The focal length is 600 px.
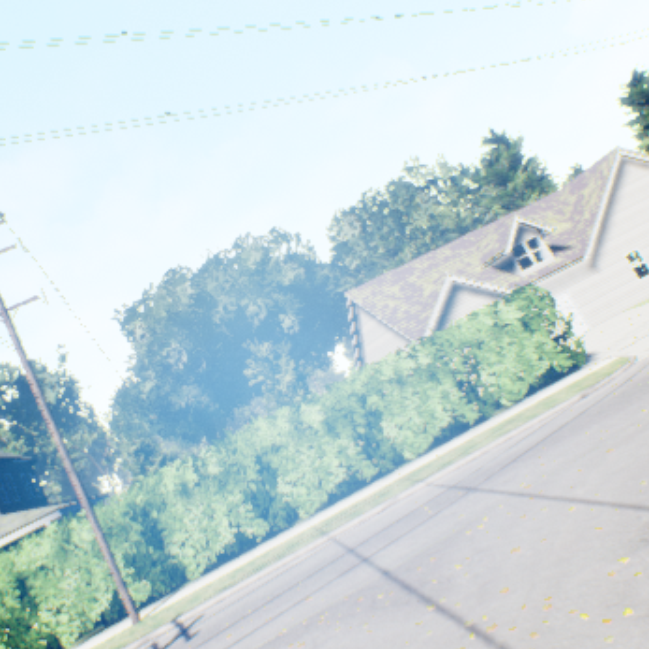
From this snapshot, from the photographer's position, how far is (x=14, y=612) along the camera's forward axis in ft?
49.5

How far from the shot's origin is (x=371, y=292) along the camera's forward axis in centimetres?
3507

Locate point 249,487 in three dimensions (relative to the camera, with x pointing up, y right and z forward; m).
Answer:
(-4.80, -2.30, 17.54)

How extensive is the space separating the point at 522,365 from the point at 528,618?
1416 centimetres

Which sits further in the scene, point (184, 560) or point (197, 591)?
point (184, 560)

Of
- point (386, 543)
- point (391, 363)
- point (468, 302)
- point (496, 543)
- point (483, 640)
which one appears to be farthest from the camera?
point (468, 302)

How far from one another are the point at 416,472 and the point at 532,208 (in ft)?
89.4

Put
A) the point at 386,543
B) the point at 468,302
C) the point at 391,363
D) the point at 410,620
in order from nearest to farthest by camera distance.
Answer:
the point at 410,620 < the point at 386,543 < the point at 391,363 < the point at 468,302

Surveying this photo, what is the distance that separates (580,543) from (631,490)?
1408mm

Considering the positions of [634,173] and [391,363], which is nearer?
[391,363]

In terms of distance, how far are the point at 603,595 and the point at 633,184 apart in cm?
3378

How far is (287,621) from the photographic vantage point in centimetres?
982

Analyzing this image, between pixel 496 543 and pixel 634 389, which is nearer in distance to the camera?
pixel 496 543

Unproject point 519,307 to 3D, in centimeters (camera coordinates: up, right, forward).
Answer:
(55, 617, 2068)

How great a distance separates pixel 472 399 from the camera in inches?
773

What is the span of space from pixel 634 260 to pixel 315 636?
42227 millimetres

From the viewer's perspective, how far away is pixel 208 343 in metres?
69.7

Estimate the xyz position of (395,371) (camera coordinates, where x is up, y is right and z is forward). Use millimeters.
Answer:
(-1465, 2082, 19251)

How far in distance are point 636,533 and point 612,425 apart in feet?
17.9

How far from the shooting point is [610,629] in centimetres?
569

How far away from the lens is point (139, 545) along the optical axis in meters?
16.2

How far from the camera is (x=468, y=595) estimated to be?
7692 millimetres

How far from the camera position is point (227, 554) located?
1872cm
